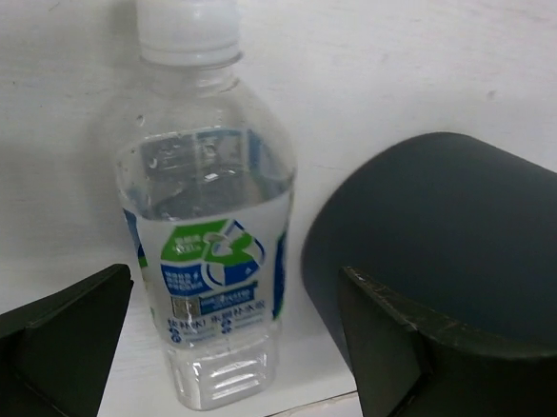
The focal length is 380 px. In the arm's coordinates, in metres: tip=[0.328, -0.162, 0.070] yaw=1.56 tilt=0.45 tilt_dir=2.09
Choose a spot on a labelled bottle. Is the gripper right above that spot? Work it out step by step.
Labelled bottle: pixel (209, 268)
Where the gripper would land: (231, 274)
Offset right in the picture ≈ -0.010 m
Offset up in the picture ≈ 0.014 m
Picture right, in the arm's axes = (cos(yaw), sin(yaw)) = (cos(1.56), sin(1.56)) = (0.011, 1.000)
Picture up, in the arm's axes = (-sin(yaw), cos(yaw)) = (-1.000, 0.011)
Move = offset right × picture right + offset up × picture up = -0.010 × (0.011, 1.000) + 0.014 × (-1.000, 0.011) = (-0.014, -0.010) m
New position = tip + move = (0.328, -0.162) + (-0.014, -0.010) = (0.314, -0.172) m
Distance to move = √((-0.014)² + (-0.010)²) = 0.017 m
Lined up (within 0.02 m)? 0.017 < 0.02, so yes
